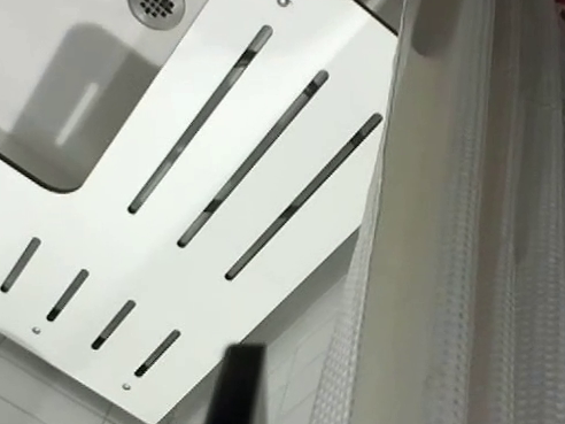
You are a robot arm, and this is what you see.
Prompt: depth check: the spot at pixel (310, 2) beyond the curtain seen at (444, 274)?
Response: yes

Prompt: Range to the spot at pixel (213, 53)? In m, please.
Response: around 1.178 m

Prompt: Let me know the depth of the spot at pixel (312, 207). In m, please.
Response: around 1.273 m

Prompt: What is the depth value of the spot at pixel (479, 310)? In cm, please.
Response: around 65.7 cm

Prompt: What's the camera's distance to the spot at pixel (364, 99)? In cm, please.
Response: around 115.6 cm

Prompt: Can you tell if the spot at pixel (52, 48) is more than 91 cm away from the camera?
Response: yes

